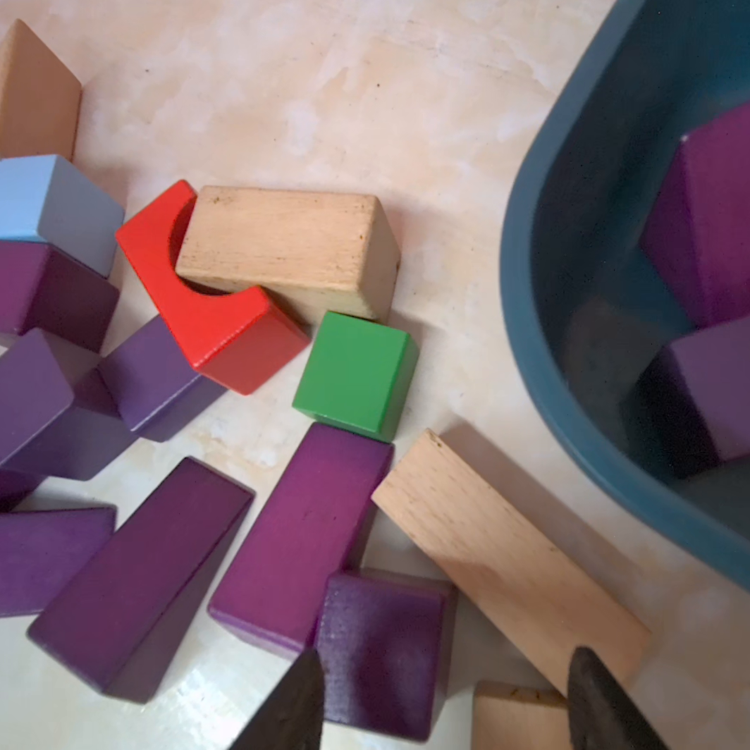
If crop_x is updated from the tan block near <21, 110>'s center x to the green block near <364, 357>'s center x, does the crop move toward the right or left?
right
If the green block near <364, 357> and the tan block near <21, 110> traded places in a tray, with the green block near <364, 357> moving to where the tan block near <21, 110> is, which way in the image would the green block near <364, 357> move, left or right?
left
